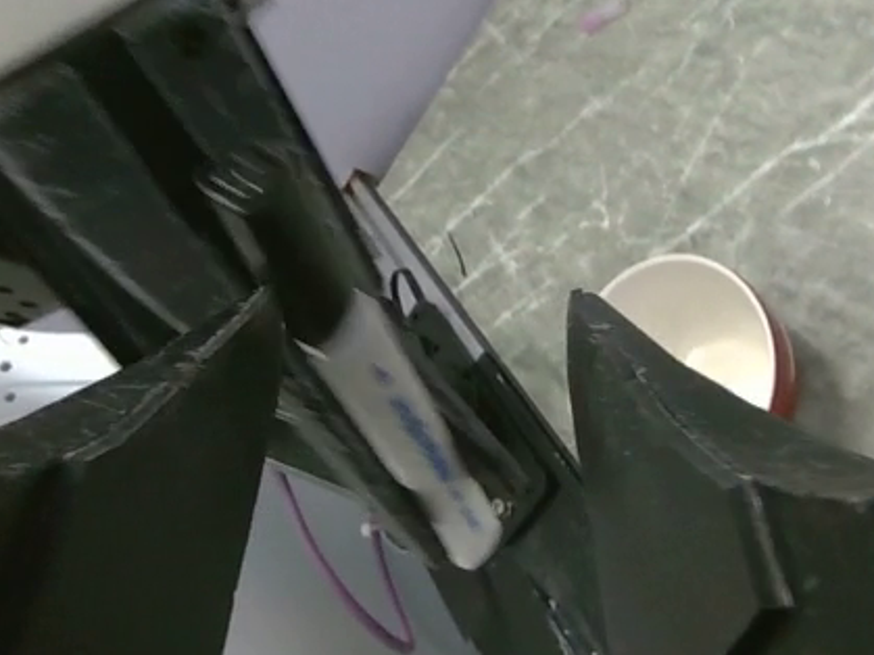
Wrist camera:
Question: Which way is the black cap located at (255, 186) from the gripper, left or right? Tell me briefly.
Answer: Confirmed: left.

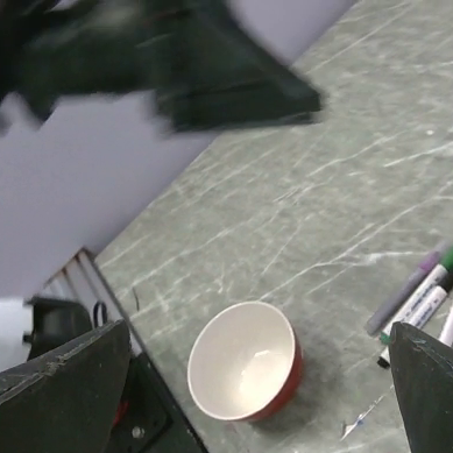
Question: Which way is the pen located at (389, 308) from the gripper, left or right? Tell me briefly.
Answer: Confirmed: right.

